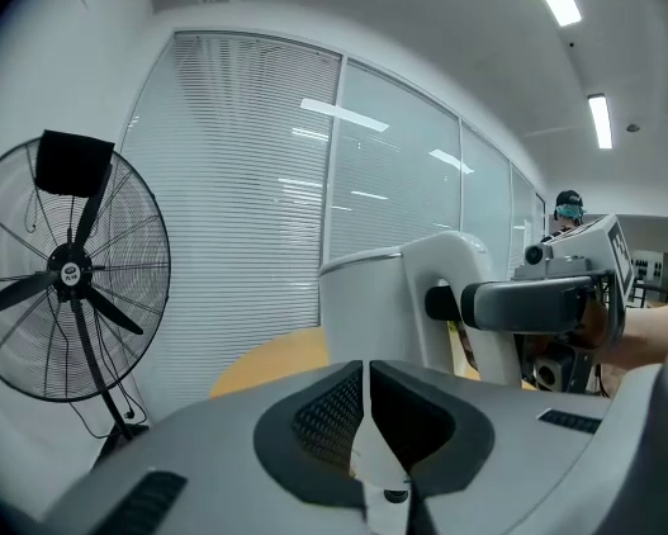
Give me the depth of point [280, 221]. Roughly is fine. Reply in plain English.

86 centimetres from the camera.

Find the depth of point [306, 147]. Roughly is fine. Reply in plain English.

Looks like 85 centimetres.

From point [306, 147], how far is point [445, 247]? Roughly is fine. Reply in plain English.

roughly 96 centimetres

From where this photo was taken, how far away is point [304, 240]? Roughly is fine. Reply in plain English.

It's 91 centimetres away.

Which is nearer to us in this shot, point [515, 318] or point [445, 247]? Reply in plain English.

Point [515, 318] is closer.

